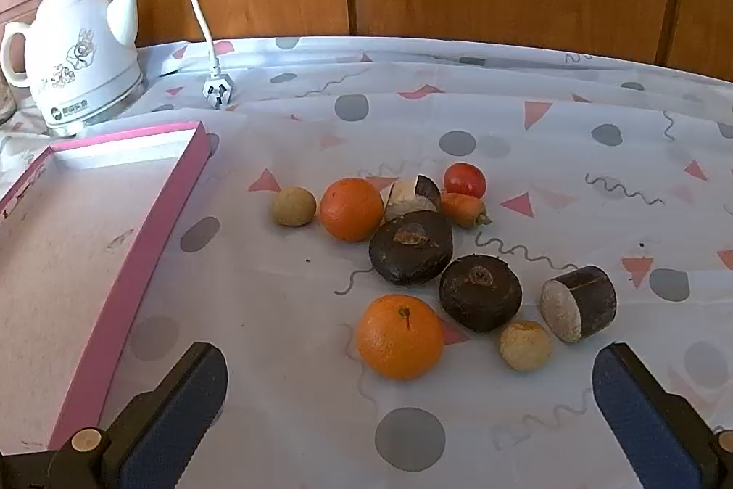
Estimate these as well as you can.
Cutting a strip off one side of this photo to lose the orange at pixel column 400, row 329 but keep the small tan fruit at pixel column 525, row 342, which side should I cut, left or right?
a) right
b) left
b)
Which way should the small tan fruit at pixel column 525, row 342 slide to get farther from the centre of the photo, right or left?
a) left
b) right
b)
